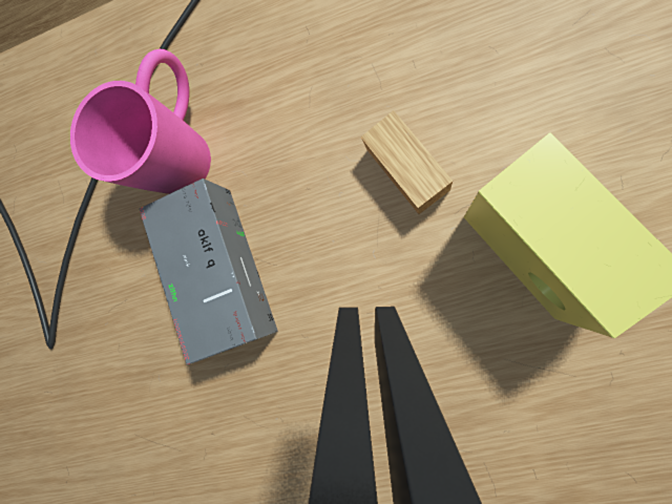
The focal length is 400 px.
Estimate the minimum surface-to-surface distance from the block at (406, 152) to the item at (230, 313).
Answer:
13cm
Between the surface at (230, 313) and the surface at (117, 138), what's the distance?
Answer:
18cm
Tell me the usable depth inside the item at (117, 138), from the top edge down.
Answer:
8cm
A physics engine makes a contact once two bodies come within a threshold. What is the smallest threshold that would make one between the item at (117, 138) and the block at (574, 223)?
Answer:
22cm
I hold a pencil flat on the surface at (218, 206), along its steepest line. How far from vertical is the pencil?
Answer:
0 degrees
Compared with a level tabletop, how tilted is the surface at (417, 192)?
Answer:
0 degrees
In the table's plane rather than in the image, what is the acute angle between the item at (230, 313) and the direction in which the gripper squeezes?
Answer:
70 degrees
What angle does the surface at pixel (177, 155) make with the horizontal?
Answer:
86 degrees
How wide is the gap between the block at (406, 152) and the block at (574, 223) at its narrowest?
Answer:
2cm
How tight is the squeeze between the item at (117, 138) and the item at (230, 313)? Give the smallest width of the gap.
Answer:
1cm
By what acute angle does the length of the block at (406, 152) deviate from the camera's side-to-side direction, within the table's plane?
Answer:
53 degrees
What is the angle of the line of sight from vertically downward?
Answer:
13 degrees
